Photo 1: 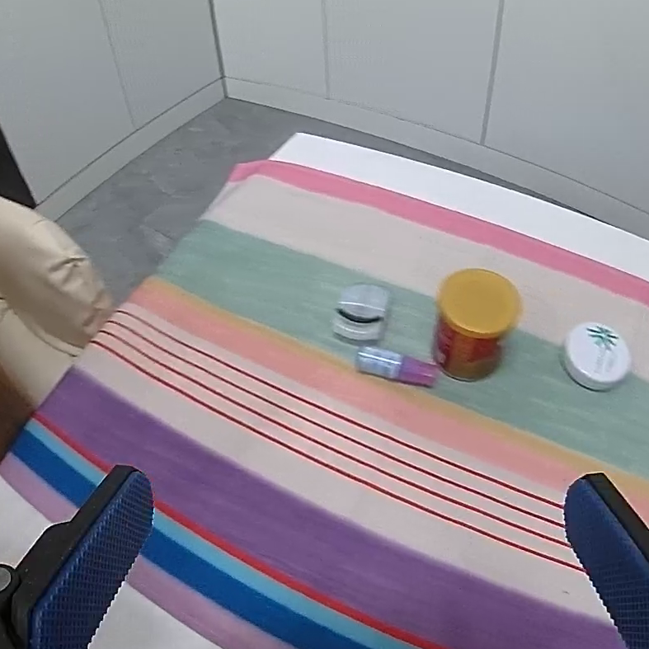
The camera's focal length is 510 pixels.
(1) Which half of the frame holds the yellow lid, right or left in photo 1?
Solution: right
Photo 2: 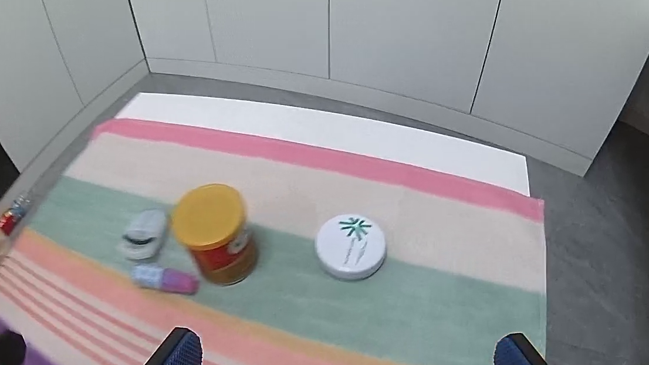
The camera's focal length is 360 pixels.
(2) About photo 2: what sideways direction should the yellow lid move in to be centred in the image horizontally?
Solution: right
